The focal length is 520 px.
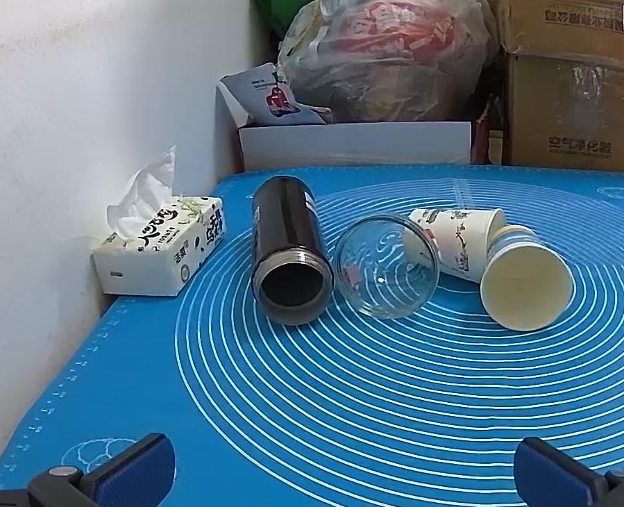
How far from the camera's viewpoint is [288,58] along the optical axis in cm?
86.0

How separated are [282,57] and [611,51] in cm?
54.3

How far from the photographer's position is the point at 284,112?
77.3 centimetres

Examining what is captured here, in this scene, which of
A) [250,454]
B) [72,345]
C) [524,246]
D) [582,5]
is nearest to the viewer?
[250,454]

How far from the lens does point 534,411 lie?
0.299m

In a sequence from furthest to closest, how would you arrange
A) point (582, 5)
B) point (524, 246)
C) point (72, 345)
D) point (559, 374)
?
point (582, 5)
point (72, 345)
point (524, 246)
point (559, 374)

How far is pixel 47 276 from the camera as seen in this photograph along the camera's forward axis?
1.354ft

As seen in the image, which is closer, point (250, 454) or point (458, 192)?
point (250, 454)

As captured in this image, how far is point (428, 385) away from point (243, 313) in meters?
0.177

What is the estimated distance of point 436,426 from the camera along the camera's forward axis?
0.299 meters

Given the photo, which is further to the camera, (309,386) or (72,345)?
(72,345)

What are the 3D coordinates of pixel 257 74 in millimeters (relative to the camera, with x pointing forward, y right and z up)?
(728, -81, 263)

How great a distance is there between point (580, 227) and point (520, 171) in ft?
0.677

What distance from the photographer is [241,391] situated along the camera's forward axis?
0.351 m

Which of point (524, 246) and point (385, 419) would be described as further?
point (524, 246)

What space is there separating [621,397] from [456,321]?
5.74 inches

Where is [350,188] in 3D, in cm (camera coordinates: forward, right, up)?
(70.1, 5.2, 8.9)

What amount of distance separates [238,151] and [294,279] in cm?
51.9

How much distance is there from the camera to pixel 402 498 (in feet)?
0.832

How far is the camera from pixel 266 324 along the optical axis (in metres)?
0.421

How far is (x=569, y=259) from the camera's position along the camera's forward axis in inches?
18.65

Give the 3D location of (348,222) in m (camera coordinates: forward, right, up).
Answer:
(0.596, 0.042, 0.036)

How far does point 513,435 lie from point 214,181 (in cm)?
61.2
